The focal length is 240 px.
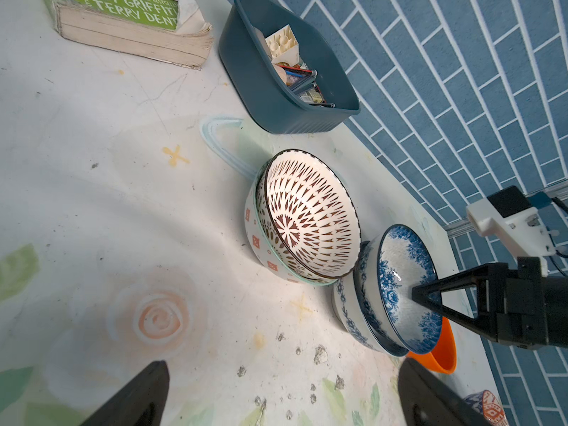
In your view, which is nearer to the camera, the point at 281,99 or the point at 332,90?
the point at 281,99

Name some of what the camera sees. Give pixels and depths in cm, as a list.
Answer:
- grey-green bowl (255, 236): 19.0 cm

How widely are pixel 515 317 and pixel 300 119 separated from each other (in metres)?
0.291

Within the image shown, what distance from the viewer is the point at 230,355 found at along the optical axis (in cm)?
18.0

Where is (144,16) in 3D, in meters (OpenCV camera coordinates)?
(-0.124, -0.162, 0.220)

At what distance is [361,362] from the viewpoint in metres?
0.275

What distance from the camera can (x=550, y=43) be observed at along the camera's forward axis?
44.7 cm

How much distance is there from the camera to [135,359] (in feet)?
0.463

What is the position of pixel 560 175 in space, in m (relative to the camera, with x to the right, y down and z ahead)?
(0.771, -0.096, 0.677)

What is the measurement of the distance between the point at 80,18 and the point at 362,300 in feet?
1.051

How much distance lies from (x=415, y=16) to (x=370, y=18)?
0.251 feet

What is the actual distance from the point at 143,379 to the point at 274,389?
0.488ft

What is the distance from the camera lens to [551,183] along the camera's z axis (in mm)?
698

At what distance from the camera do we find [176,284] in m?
0.177

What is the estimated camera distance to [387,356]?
1.028 feet

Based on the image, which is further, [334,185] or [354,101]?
[354,101]

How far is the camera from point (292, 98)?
28.6 centimetres

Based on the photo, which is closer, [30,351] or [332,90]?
[30,351]
